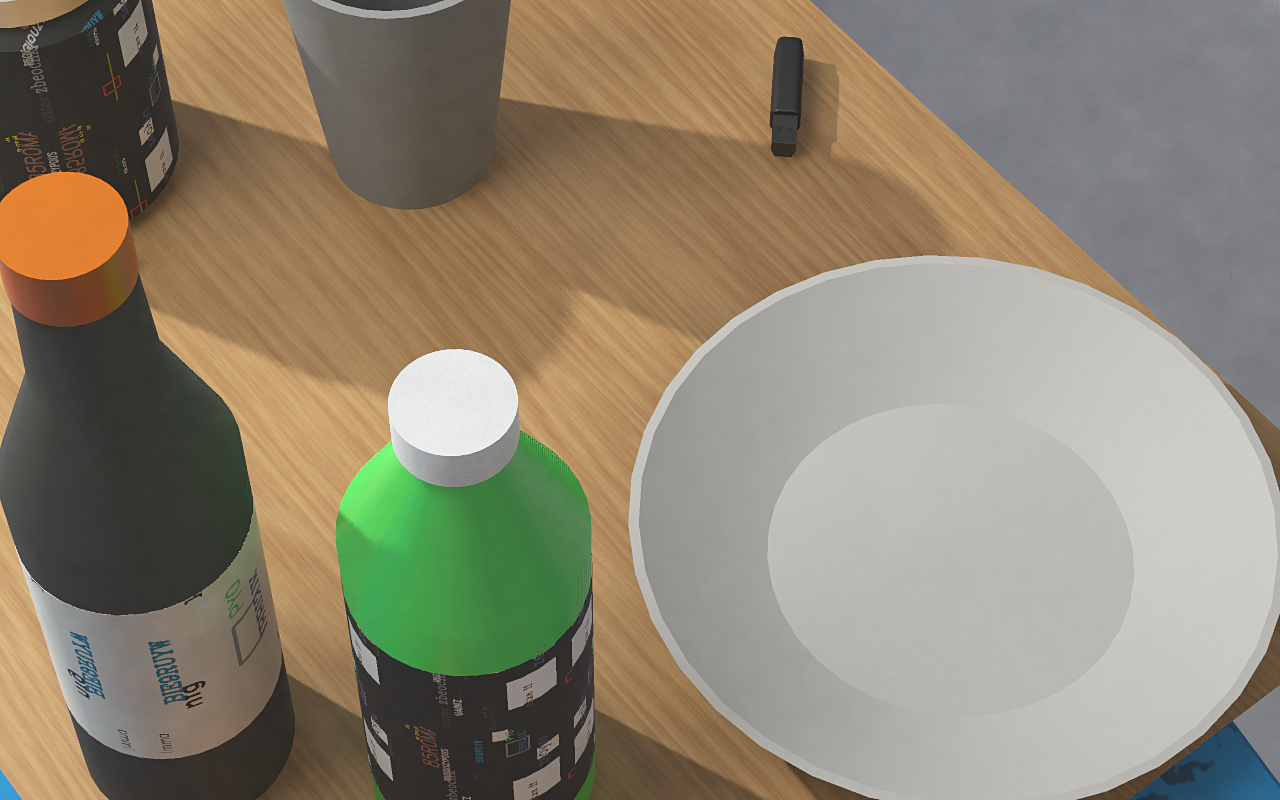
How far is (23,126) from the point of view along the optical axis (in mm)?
867

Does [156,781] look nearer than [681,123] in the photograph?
Yes

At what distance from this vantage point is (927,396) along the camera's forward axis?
0.88 metres

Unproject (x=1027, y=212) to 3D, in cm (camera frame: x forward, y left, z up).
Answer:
(93.0, -12.4, 6.0)

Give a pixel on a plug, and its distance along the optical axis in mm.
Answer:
[786,95], 943 mm

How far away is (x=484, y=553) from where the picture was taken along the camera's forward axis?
0.69 meters

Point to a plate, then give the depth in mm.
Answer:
(957,532), 856 mm

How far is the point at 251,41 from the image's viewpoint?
970 mm

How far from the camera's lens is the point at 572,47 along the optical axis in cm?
96.9

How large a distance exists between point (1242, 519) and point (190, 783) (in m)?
0.31

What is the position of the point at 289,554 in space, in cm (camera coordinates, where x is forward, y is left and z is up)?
(85.6, 10.3, -4.6)

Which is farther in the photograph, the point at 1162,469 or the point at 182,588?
the point at 1162,469

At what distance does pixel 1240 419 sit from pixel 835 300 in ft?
0.41

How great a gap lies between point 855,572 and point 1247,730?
40.73 inches

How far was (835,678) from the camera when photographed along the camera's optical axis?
0.83m

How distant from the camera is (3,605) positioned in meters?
0.84

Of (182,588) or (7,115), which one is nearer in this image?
(182,588)

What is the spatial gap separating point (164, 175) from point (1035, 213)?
10.96 inches

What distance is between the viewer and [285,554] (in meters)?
0.85
